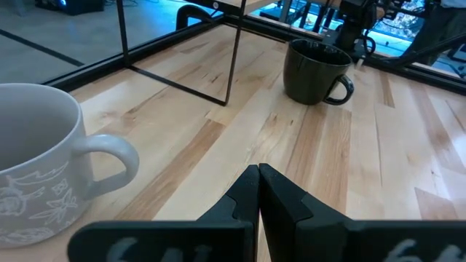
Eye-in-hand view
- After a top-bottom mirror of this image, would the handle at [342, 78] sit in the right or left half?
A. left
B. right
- B
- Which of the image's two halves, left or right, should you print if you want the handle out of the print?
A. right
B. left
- B
